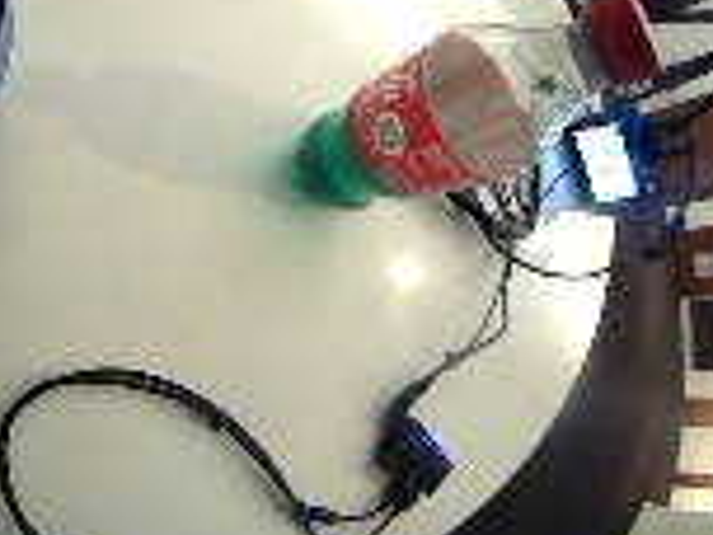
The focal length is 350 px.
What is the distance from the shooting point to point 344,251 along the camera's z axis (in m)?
0.256

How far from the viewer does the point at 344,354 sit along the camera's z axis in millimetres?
257

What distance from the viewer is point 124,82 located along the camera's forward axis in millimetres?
164

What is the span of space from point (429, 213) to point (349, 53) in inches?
5.96

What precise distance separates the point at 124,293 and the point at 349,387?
163mm

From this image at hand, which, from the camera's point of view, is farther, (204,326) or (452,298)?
(452,298)

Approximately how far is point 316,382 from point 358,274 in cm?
8.1

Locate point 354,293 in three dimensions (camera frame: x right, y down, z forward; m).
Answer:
(-0.001, 0.019, 0.262)

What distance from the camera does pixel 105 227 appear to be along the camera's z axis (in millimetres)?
168

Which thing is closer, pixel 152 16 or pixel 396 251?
pixel 152 16

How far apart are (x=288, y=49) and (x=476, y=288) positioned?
0.273 m

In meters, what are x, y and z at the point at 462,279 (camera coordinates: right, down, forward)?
(0.097, 0.013, 0.331)

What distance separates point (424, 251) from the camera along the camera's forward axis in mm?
304

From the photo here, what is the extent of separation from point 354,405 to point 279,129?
20.4cm

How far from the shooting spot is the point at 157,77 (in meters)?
0.174

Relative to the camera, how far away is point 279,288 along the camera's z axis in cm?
22.8

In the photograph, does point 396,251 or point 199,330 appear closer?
point 199,330

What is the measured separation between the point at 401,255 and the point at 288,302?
0.337 feet

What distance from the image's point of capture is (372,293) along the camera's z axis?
0.271 m

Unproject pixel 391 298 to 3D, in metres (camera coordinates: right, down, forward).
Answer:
(0.027, 0.024, 0.281)

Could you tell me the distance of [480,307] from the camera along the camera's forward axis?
349 millimetres
